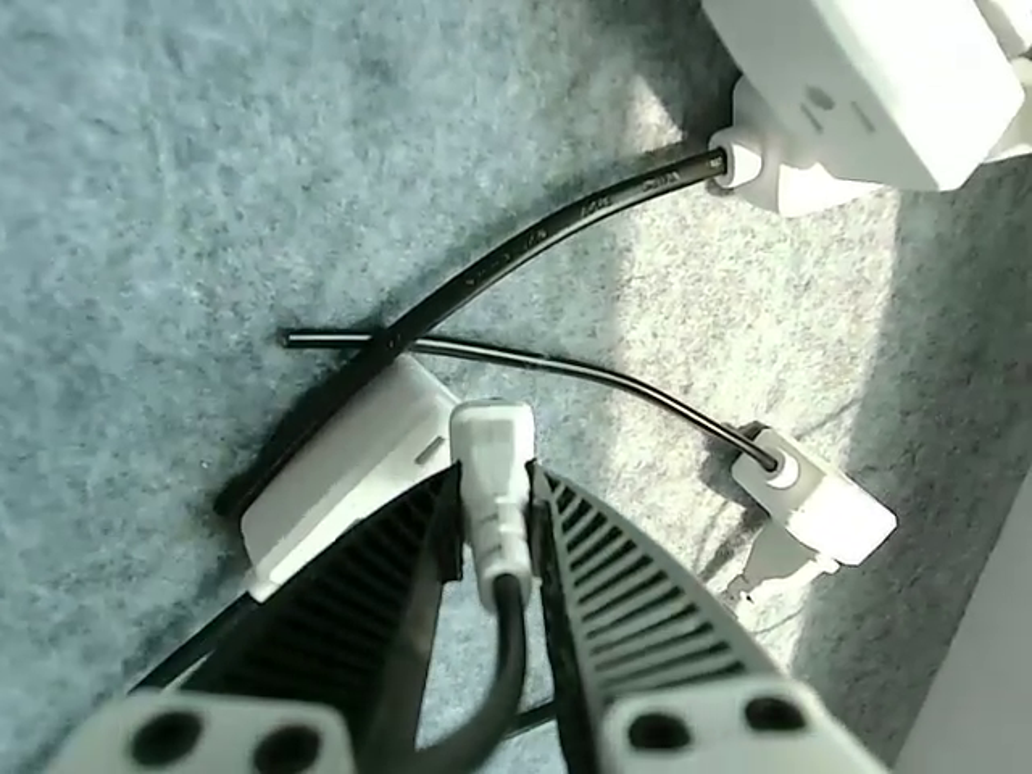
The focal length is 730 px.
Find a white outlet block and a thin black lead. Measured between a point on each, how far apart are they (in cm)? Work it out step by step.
White outlet block: pixel (331, 486), depth ~ 13.9 cm
Thin black lead: pixel (565, 368), depth ~ 16.5 cm
Offset in the image plane ~ 5.2 cm
Depth offset = 16.5 - 13.9 = 2.6 cm
Distance = sqrt(offset in the image plane**2 + depth offset**2) = sqrt(5.2**2 + 2.6**2) = 5.8 cm
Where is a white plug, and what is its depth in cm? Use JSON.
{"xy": [492, 441], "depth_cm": 12.6}
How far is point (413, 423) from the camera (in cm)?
14.0
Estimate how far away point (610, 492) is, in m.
0.199
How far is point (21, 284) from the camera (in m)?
0.113
